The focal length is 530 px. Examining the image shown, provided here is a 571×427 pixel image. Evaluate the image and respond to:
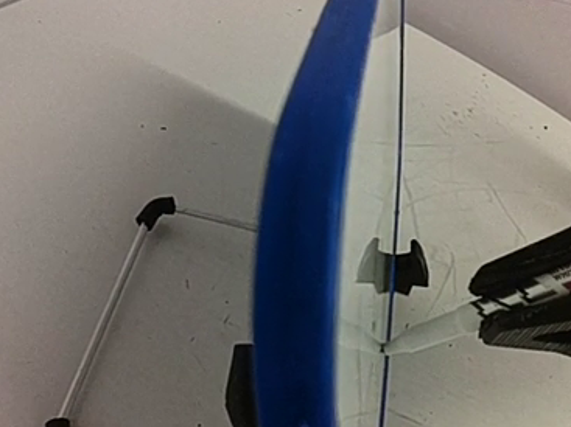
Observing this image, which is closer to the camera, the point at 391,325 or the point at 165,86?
the point at 391,325

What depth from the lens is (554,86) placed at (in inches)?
23.79

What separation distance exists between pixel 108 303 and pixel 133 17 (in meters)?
0.311

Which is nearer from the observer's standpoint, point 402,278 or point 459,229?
point 402,278

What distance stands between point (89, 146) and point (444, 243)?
25.5 centimetres

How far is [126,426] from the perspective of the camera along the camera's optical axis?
22.4cm

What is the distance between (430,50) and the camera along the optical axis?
59.7cm

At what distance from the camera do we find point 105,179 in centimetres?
32.3

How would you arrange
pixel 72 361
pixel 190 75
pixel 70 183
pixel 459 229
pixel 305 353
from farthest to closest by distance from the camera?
pixel 190 75 > pixel 459 229 > pixel 70 183 > pixel 72 361 > pixel 305 353

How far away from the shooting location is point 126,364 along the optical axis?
0.245 m

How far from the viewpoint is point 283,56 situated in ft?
1.593

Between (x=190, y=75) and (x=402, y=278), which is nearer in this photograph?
(x=402, y=278)

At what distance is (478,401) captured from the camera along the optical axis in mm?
280

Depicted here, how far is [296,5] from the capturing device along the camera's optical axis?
57.8cm

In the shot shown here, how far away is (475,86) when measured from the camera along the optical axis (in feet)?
1.848

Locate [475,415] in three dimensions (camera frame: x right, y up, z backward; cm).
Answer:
(10.7, -11.5, -27.3)

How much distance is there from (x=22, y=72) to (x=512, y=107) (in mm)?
497

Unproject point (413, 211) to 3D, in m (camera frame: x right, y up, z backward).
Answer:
(0.093, 0.001, -0.380)

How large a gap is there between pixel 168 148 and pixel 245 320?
0.140 m

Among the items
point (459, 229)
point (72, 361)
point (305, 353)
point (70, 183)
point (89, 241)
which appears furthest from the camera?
point (459, 229)

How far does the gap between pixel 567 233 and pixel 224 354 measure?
178mm

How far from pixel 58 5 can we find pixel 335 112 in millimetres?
502

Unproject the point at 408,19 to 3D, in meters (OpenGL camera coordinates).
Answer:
(0.159, 0.261, -0.662)
